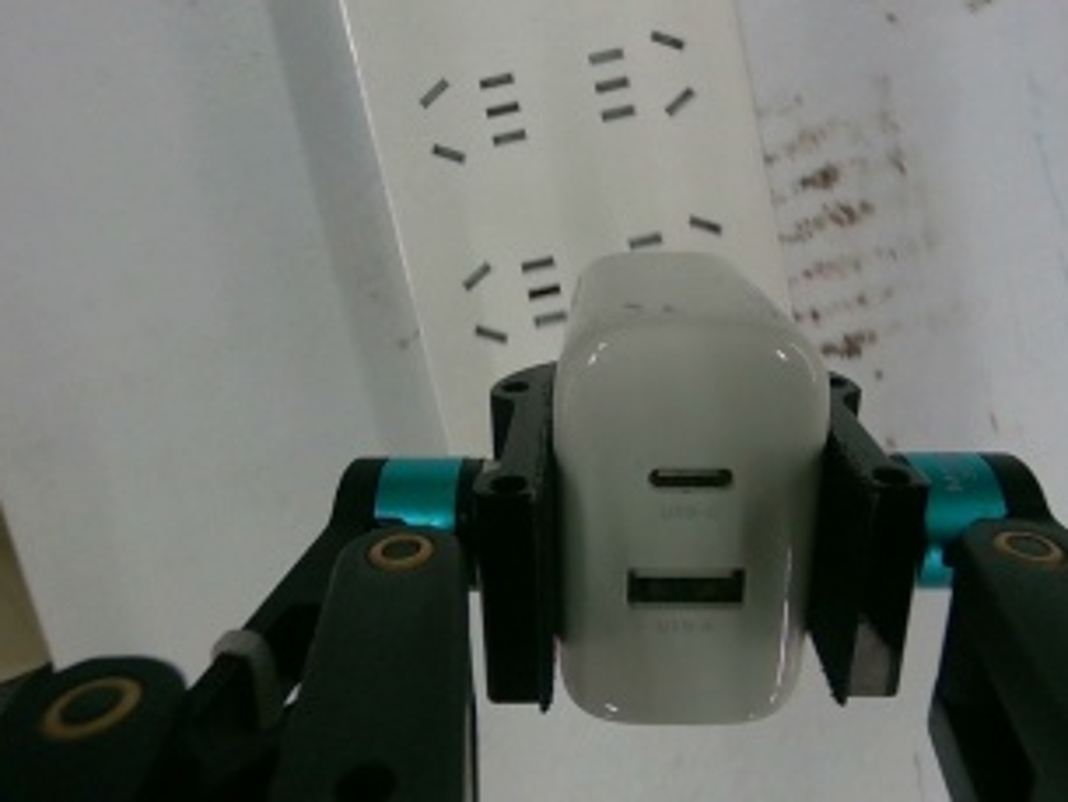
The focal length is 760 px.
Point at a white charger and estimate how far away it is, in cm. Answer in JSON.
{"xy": [688, 502], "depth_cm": 8.5}
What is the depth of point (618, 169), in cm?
17.3
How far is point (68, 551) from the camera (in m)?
0.212
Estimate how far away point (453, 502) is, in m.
0.085
